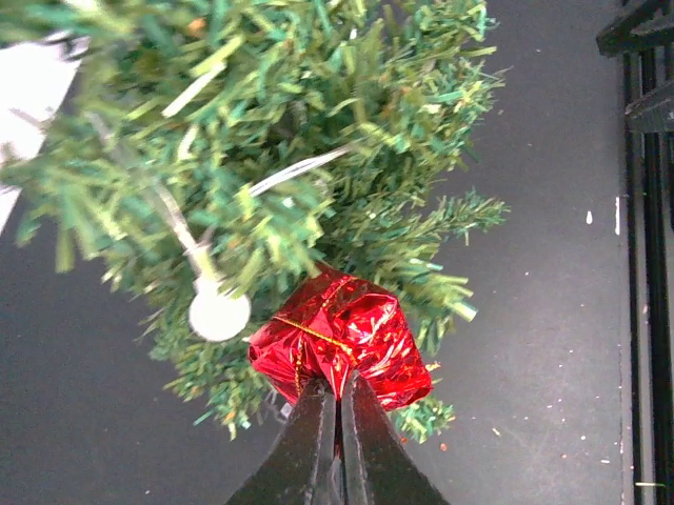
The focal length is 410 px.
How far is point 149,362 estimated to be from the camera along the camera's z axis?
0.430 meters

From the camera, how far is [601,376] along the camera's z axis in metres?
0.392

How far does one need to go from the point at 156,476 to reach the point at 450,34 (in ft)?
1.450

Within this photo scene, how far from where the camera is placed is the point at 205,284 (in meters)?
0.105

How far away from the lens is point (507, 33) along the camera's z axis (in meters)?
0.525

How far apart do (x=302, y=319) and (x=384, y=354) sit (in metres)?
0.021

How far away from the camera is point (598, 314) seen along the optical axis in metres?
0.410

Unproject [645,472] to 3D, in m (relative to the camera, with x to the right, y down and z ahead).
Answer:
(0.276, 0.196, 0.368)

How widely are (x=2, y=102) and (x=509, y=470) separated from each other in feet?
2.203

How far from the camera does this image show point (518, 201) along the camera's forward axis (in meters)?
0.453

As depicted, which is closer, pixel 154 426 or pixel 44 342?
pixel 154 426

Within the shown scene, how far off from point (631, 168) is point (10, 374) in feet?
2.354

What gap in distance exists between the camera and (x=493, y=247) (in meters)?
0.440

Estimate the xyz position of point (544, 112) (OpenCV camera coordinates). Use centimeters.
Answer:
(24.5, -17.1, 48.6)

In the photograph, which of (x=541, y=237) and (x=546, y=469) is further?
(x=541, y=237)

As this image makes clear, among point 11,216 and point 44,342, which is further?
point 11,216

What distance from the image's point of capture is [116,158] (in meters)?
0.098

